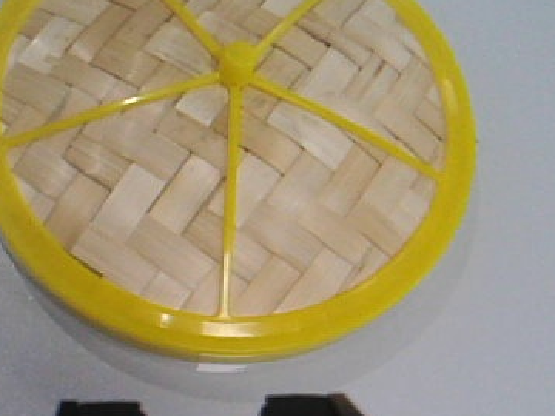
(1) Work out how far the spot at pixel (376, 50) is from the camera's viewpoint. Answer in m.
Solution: Approximately 0.345 m.
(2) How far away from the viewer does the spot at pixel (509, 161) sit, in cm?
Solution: 37.2 cm.
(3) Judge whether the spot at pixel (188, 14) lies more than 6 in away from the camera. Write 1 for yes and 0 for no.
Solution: 1
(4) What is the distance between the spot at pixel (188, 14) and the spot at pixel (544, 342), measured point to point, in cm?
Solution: The distance is about 20.5 cm.
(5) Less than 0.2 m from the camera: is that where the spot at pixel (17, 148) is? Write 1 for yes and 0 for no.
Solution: 0
